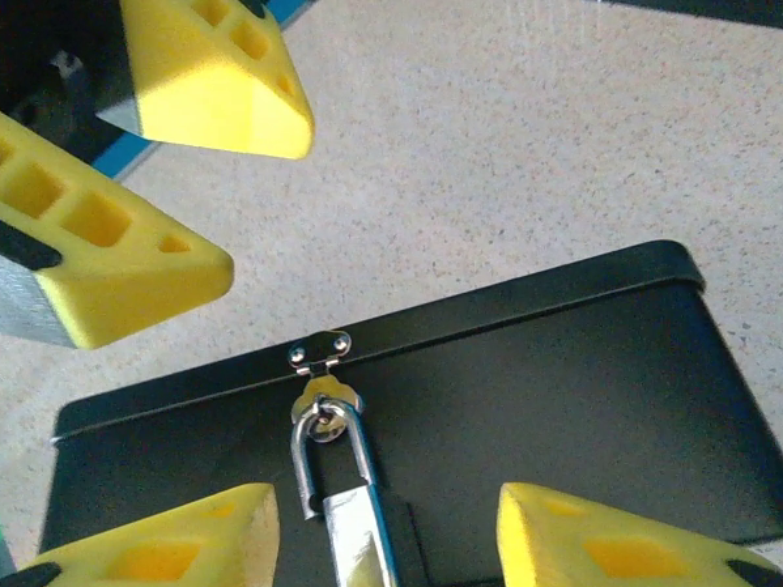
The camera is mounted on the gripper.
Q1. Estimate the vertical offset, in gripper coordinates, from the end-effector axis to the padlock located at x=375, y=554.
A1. 1.3 in down

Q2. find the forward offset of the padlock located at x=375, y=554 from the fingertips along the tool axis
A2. 0.6 in

